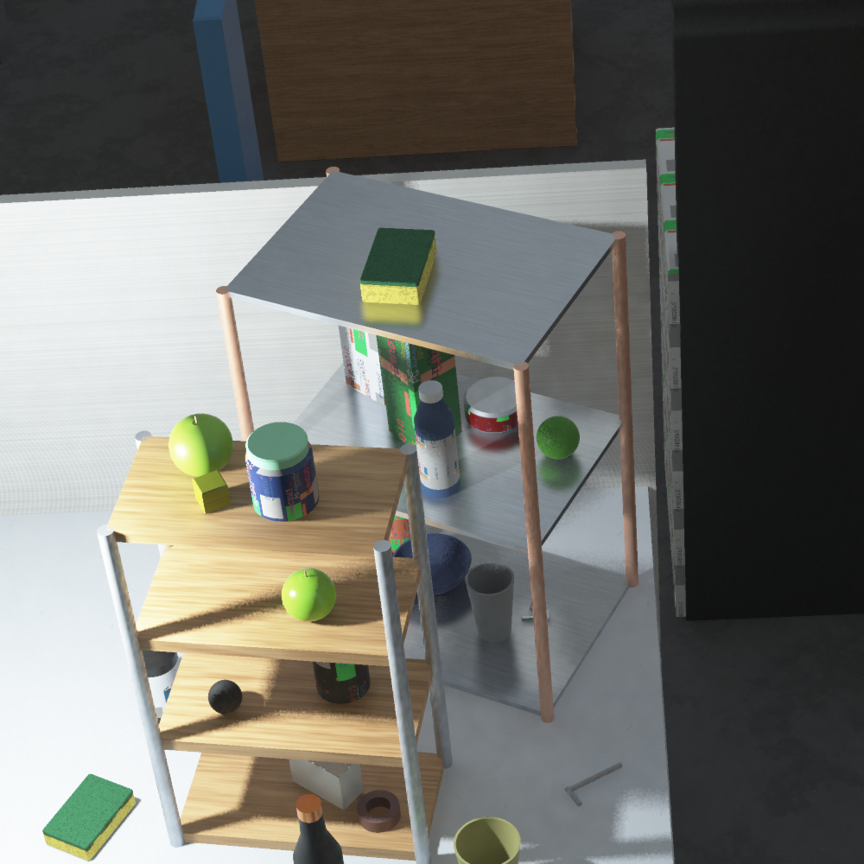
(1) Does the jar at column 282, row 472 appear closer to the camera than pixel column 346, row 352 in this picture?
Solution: yes
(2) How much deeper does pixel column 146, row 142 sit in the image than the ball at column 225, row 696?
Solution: 2.63 metres
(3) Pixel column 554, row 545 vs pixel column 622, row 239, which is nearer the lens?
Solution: pixel column 622, row 239
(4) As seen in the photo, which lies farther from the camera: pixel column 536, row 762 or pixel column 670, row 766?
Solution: pixel column 670, row 766
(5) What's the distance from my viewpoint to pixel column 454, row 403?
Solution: 3.16 metres
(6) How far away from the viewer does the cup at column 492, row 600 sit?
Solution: 3.25 metres
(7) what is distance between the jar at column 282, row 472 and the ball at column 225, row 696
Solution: 0.41 metres
